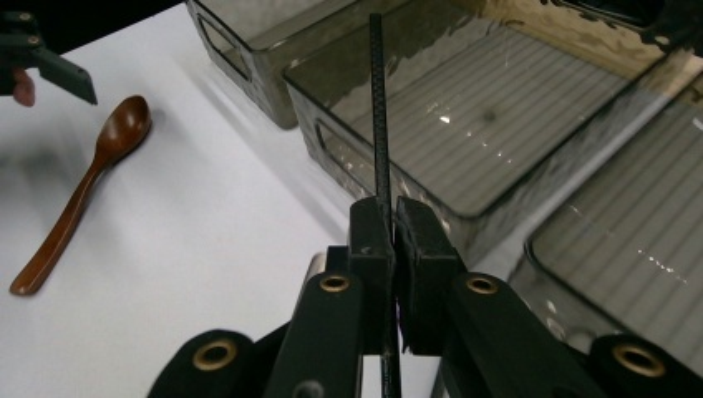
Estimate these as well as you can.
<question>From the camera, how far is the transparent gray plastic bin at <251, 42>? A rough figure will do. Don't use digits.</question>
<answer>Thirty-nine centimetres</answer>
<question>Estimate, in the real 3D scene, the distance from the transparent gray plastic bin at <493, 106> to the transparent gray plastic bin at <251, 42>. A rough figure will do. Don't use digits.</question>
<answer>Twenty-six centimetres</answer>
